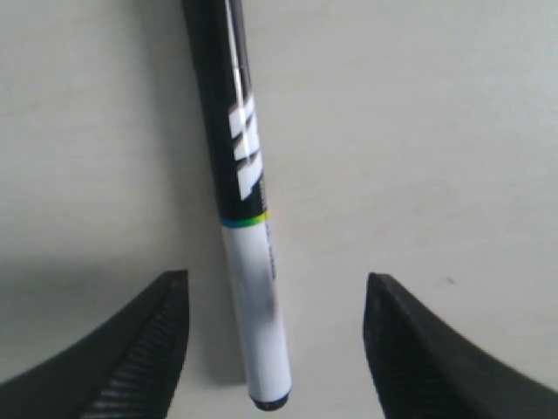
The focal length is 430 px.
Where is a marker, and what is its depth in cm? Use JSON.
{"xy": [214, 21], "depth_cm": 11.0}
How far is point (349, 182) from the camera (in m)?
0.14
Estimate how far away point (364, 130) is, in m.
0.13
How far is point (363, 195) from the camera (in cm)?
13.8
